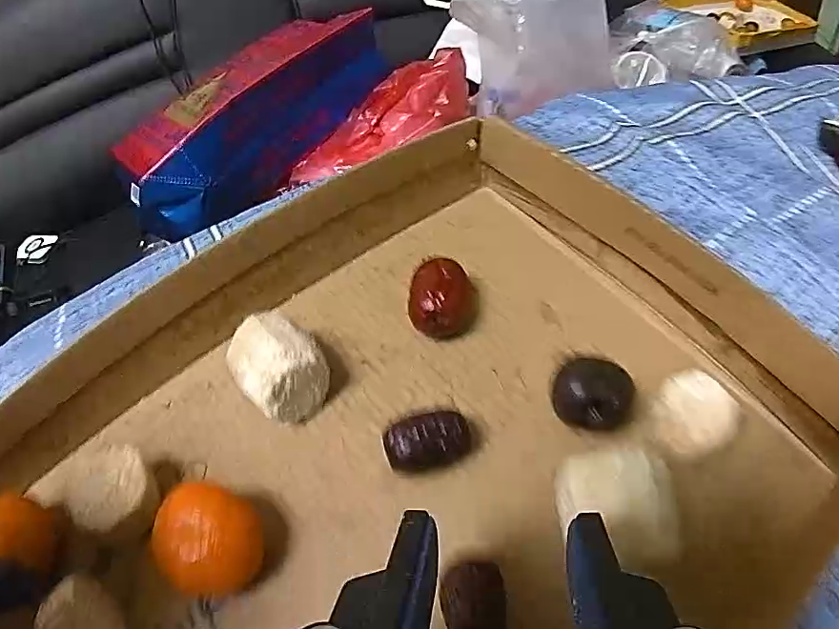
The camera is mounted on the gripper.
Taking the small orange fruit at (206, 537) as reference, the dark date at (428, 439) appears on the right side in the photo.
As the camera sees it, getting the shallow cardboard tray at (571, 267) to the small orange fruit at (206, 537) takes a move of 10.8 cm left, 8.7 cm down and 9.1 cm back.
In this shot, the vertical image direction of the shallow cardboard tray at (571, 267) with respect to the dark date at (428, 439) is up.
